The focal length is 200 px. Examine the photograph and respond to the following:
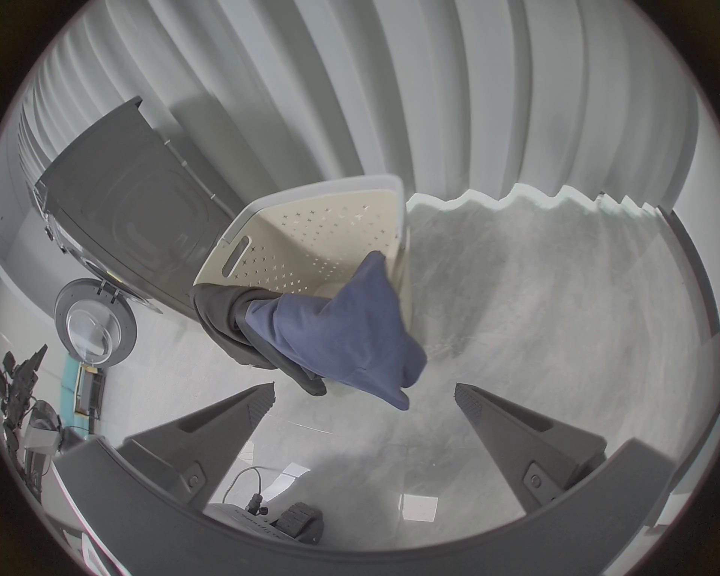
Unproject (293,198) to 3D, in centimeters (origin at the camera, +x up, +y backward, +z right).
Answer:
(18.6, -37.5, -14.1)

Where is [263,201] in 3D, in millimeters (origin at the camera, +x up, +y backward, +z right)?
(195, -395, -223)

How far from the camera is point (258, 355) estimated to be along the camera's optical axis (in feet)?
1.125

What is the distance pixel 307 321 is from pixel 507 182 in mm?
794

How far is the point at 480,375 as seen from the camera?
0.385 meters

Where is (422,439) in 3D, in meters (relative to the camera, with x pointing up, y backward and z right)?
(-0.339, -0.354, 0.137)

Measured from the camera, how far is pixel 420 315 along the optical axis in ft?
1.675

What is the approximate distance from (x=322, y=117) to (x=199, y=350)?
41.62 inches

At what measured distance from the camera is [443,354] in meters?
0.439

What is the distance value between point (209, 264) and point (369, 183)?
0.351 metres

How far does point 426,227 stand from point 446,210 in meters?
0.122

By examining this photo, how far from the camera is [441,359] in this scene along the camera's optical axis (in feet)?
1.427

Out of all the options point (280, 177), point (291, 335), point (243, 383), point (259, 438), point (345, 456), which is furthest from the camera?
point (280, 177)

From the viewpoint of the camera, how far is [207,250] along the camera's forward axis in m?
0.543

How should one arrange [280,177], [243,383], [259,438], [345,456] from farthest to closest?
[280,177]
[243,383]
[259,438]
[345,456]

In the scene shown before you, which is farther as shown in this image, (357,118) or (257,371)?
(257,371)

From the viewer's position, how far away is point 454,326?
46.6 centimetres

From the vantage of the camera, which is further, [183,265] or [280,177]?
[280,177]

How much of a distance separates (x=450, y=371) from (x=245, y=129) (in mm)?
935

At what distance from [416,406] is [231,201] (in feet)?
3.062

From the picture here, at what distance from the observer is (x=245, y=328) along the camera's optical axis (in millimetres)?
257

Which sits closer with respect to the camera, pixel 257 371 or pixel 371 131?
pixel 371 131

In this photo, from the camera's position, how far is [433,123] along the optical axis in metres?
0.452
